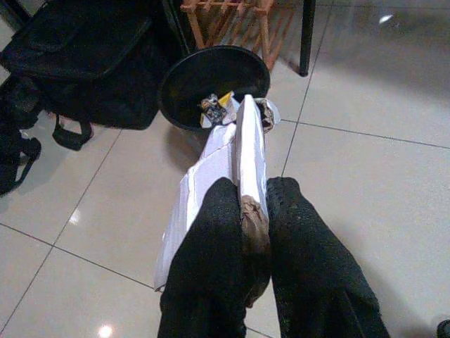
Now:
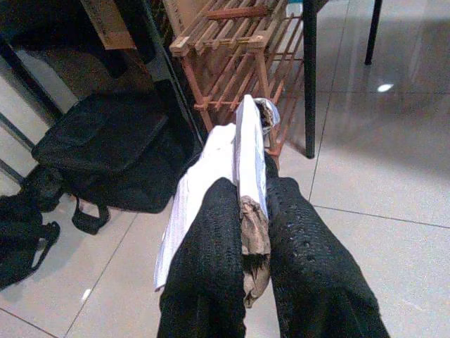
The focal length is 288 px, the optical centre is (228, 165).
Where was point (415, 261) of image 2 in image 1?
[397, 177]
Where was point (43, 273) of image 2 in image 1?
[28, 187]
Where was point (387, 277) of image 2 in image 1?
[368, 191]
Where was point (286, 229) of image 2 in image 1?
on the gripper
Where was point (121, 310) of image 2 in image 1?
[109, 220]
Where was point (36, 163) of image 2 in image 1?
[8, 73]
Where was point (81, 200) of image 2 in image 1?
[61, 117]
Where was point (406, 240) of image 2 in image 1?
[391, 158]
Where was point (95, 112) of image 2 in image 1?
[68, 15]
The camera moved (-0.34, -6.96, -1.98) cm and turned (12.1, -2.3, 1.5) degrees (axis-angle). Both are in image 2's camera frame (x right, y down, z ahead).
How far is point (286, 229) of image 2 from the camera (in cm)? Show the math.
In image 1: it moves with the camera, so can't triangulate
Estimated depth ≈ 6.6 cm
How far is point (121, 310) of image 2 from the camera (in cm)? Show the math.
In image 1: (109, 220)
Lens distortion: small
Corrected for the turn = (109, 220) rotated by (-12.1, 2.3, -1.5) degrees = (117, 288)
Disparity in y = 288 - 310 = -22 px
Pixels from centre = 288 - 165 = 123 px
Depth = (focal length · move down - pixels from centre · move ahead) / disparity = (288 · (-6.96) - 123 · (-1.98)) / (-22) = (-2004.48 - (-243.54)) / (-22) = -1760.94 / (-22) = 80.0 cm
